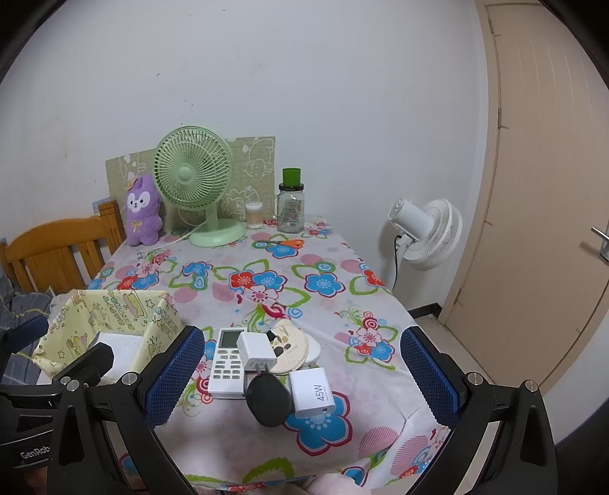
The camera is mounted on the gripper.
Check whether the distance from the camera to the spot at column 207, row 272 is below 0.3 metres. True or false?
false
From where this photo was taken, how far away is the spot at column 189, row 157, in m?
The spot at column 189, row 157 sits about 0.453 metres away.
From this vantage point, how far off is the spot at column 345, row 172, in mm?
Its depth is about 782 millimetres.
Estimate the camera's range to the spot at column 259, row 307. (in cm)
It's roughly 40.3 centimetres from the lens.
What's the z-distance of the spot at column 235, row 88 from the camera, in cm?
Somewhere near 55.3 centimetres.
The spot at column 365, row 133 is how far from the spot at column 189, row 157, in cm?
approx 58.9 centimetres
